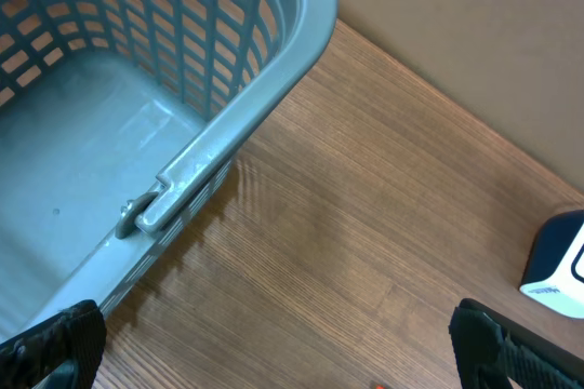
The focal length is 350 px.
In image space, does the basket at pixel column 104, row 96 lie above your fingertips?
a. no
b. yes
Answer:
b
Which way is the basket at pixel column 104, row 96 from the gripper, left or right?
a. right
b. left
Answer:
b
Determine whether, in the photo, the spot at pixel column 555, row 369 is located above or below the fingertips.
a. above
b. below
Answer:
b
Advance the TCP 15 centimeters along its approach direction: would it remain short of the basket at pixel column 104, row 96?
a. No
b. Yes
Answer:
b
